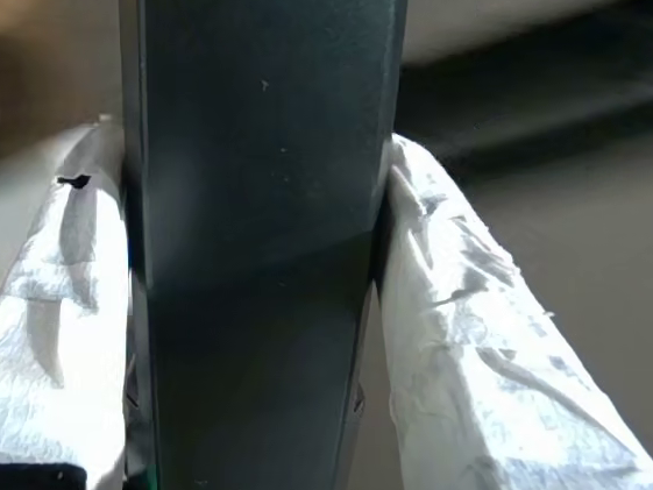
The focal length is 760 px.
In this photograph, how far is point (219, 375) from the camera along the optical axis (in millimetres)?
141

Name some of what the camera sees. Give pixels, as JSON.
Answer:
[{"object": "phone handset", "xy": [263, 49]}]

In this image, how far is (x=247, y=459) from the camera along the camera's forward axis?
0.154 meters

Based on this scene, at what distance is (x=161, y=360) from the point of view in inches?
5.29

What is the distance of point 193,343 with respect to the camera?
0.447 ft

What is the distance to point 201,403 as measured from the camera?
0.144m

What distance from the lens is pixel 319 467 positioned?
161mm

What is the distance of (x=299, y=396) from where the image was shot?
0.150 metres
